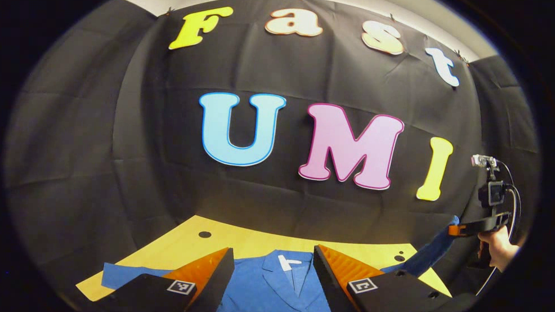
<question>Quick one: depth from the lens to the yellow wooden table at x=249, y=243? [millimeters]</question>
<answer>Approx. 584 millimeters</answer>
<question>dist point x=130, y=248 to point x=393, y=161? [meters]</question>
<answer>Approx. 1.263 meters</answer>
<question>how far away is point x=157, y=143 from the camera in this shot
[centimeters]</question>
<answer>Approx. 70.6 centimeters</answer>
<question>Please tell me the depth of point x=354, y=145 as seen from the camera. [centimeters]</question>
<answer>Approx. 59.1 centimeters</answer>
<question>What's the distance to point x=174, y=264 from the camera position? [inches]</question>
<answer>Approx. 15.2 inches</answer>
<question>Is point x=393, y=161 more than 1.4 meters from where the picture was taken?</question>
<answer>Nope</answer>
